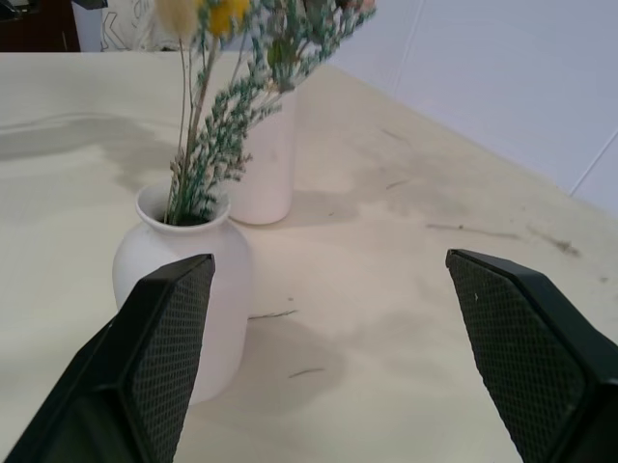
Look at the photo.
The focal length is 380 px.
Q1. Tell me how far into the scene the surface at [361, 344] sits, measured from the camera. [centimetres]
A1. 29.8 cm from the camera.

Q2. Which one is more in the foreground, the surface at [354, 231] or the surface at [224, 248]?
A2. The closer one is the surface at [224, 248].

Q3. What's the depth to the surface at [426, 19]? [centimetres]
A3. Maybe 72.4 cm.

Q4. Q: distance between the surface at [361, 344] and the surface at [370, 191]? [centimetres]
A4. About 23.8 cm, straight-line.

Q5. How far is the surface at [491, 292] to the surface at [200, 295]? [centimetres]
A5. Straight line: 6.6 cm.

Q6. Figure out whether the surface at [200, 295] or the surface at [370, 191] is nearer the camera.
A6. the surface at [200, 295]

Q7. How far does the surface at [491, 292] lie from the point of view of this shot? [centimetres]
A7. Its depth is about 8.1 cm.

